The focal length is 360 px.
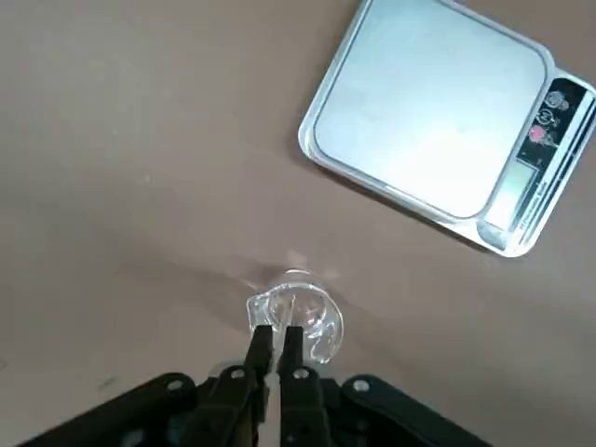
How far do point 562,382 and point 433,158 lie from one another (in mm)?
226

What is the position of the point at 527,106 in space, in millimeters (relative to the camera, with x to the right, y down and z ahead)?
(165, -89, 259)

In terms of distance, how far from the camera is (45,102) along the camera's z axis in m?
0.289

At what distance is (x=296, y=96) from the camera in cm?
29.1

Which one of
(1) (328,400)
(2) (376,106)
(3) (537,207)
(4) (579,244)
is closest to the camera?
(1) (328,400)

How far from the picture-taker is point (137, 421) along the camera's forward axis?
90 mm

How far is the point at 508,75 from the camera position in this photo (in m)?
0.258

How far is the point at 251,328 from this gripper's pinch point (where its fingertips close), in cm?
14.4

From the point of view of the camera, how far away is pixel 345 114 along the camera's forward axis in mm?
258

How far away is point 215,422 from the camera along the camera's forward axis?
8.0 cm

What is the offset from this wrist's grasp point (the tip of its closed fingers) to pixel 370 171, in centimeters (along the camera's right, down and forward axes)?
(5.9, -9.2, 10.4)

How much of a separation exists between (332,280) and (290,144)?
116mm

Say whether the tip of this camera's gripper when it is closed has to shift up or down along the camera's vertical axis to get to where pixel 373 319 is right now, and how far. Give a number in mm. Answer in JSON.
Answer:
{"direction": "down", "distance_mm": 25}

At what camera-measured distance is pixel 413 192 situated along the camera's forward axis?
0.262 metres

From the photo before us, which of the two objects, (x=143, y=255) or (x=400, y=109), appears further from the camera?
(x=143, y=255)

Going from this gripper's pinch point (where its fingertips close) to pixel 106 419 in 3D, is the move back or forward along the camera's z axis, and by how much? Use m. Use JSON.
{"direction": "back", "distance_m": 0.068}

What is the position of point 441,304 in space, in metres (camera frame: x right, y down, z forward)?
(0.119, 0.063, 0.300)

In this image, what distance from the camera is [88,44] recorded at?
287mm

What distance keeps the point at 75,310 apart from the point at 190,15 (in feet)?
0.848

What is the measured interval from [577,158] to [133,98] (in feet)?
1.160

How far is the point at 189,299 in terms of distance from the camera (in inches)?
11.72

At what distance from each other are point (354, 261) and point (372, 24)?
178mm

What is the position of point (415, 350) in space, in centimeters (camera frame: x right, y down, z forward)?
(9.8, 10.2, 30.2)

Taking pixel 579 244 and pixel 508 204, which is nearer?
pixel 508 204

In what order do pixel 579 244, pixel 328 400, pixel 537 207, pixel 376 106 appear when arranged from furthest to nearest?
pixel 579 244, pixel 537 207, pixel 376 106, pixel 328 400

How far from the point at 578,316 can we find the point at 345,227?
0.212 meters

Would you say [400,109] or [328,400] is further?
[400,109]
